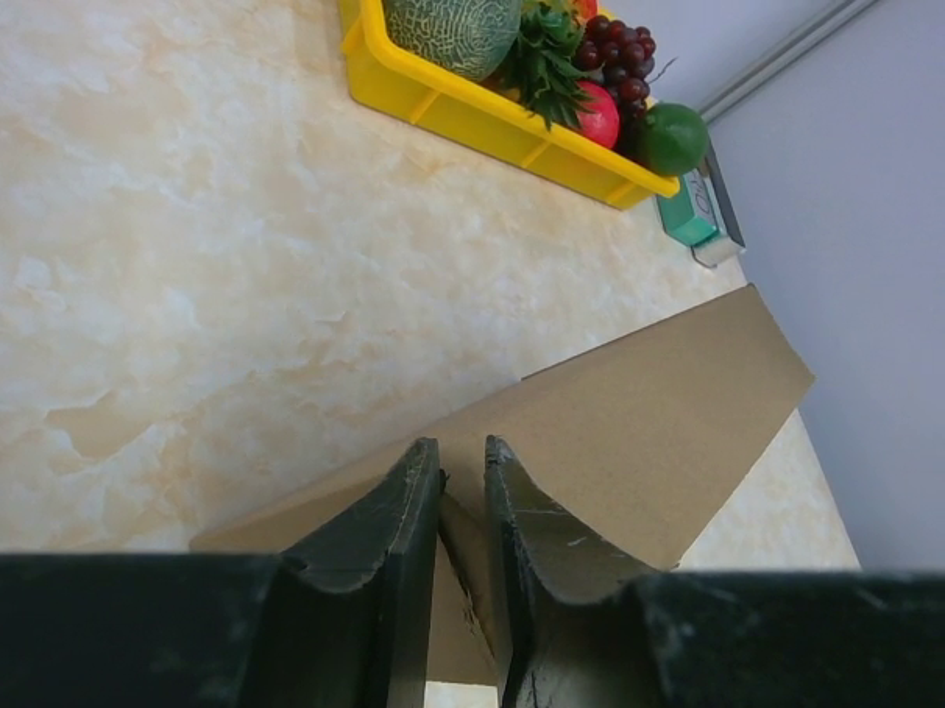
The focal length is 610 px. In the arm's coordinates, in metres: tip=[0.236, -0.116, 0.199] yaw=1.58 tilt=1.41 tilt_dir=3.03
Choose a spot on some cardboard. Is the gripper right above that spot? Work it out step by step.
Cardboard: pixel (641, 432)
Going straight down, the gripper lands at: (445, 459)
Gap right in the image ≈ 0.080 m
Gap up in the image ≈ 0.027 m
Image right, in the arm's axes = (cos(yaw), sin(yaw)) = (cos(1.58), sin(1.58)) = (-0.009, 1.000)
Image up, in the arm's axes = (-sin(yaw), cos(yaw)) = (-1.000, -0.009)
Move = gap right × image right + gap up × image up = 0.080 × (-0.009, 1.000) + 0.027 × (-1.000, -0.009) = (-0.028, 0.080) m
New position = tip + move = (0.236, -0.116) + (-0.028, 0.080) = (0.208, -0.036) m
Length of the move = √((-0.028)² + 0.080²) = 0.085 m
Lined up (within 0.02 m)? 0.085 ≥ 0.02, so no
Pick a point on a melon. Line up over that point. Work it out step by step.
Melon: pixel (462, 35)
Going straight down, the gripper lands at: (445, 459)
Gap right in the image ≈ 0.075 m
Gap up in the image ≈ 0.372 m
Image right, in the arm's axes = (cos(yaw), sin(yaw)) = (cos(1.58), sin(1.58)) = (-0.009, 1.000)
Image up, in the arm's axes = (-sin(yaw), cos(yaw)) = (-1.000, -0.009)
Move = gap right × image right + gap up × image up = 0.075 × (-0.009, 1.000) + 0.372 × (-1.000, -0.009) = (-0.373, 0.072) m
New position = tip + move = (0.236, -0.116) + (-0.373, 0.072) = (-0.137, -0.044) m
Length of the move = √((-0.373)² + 0.072²) = 0.380 m
Lined up before moving (within 0.02 m)? 0.380 ≥ 0.02, so no
